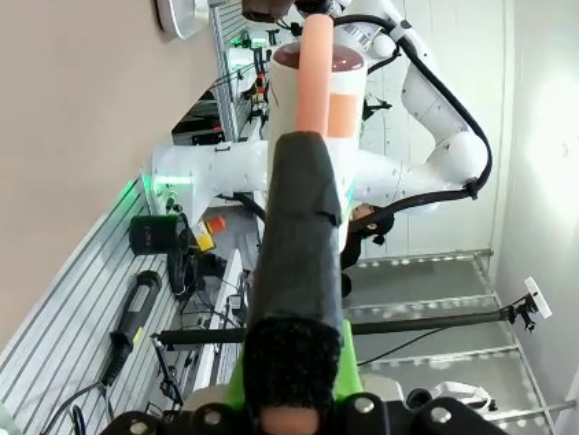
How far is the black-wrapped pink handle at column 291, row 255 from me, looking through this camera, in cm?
Looks like 10.3cm.
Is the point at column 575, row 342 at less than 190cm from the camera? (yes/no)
no
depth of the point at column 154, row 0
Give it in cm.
Around 69.7cm.
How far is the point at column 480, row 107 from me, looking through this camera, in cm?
That's 418.8cm.
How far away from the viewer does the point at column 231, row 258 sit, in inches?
Looks like 54.1in.
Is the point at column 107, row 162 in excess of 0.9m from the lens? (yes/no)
no
